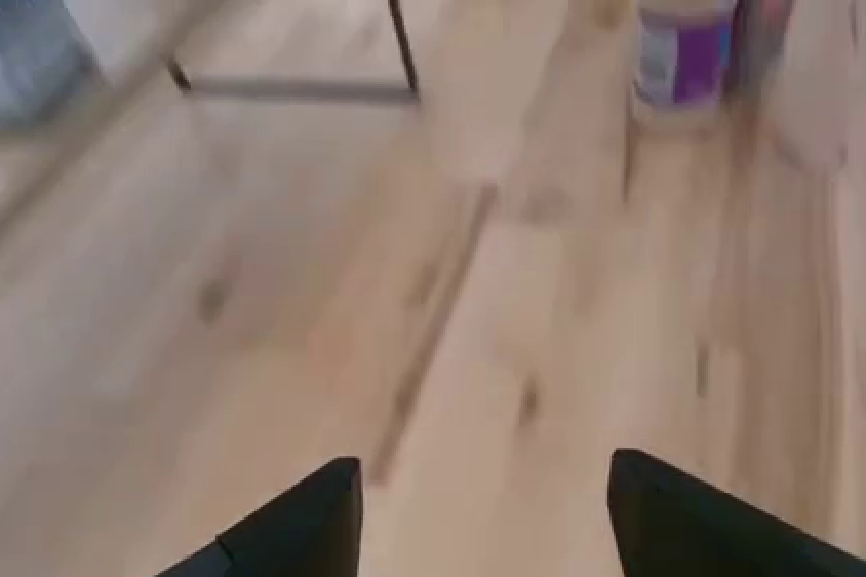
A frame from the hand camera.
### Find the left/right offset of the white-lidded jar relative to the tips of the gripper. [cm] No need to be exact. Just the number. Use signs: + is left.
-13

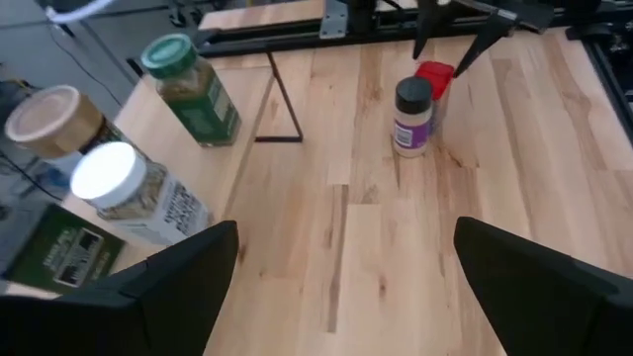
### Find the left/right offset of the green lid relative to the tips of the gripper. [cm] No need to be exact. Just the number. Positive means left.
+13

